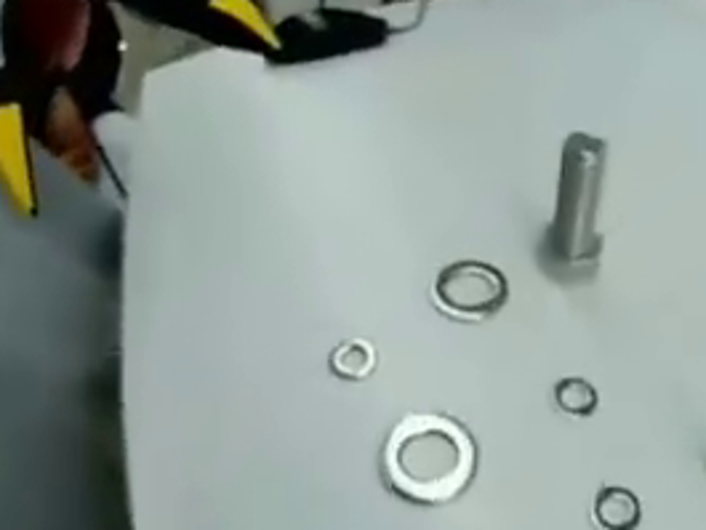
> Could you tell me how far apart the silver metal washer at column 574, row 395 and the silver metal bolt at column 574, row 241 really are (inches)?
approx. 3 inches
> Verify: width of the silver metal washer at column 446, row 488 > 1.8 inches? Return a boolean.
false
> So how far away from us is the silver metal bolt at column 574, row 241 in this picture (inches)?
approx. 9 inches
